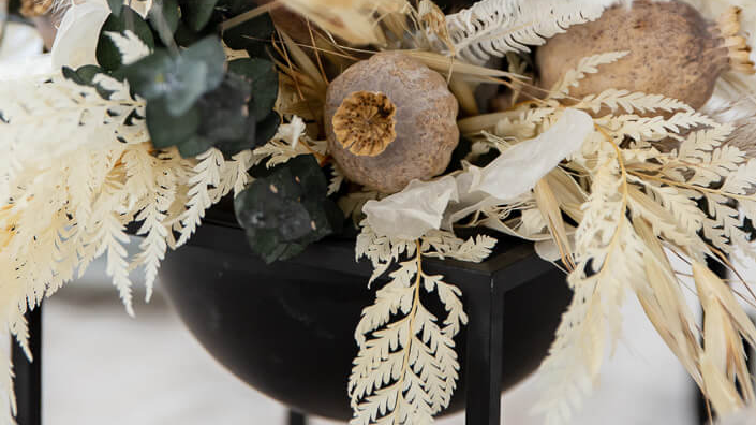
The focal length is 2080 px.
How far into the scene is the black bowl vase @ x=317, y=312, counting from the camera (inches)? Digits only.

27.8

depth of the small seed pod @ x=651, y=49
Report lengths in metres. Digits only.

0.681

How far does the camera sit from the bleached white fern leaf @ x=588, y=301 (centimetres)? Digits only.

61.3

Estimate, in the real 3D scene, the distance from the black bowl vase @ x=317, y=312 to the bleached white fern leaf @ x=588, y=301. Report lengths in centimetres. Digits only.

12.5

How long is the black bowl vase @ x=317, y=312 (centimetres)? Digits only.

13.3

